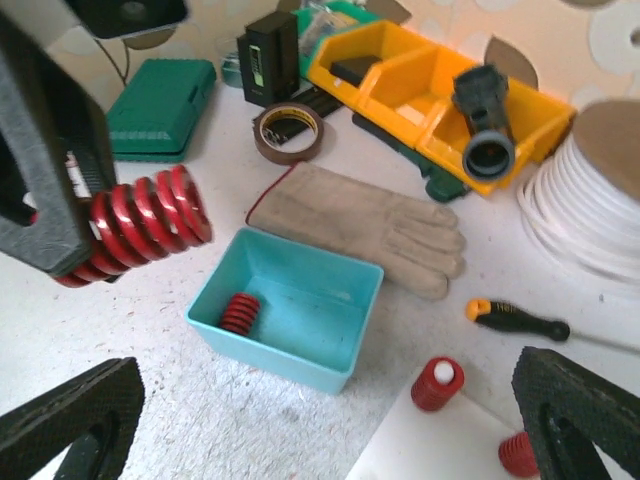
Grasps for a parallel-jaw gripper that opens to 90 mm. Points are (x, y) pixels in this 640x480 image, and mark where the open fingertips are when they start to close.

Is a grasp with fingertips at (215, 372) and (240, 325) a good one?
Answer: Yes

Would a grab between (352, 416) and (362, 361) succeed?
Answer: No

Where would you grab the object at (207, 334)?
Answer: [[230, 374], [263, 300]]

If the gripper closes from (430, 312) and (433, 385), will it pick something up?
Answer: No

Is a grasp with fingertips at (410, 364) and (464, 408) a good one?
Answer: Yes

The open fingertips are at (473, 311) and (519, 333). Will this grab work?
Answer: No

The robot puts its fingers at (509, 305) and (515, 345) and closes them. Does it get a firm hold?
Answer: Yes

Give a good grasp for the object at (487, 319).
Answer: [[514, 301], [528, 352]]

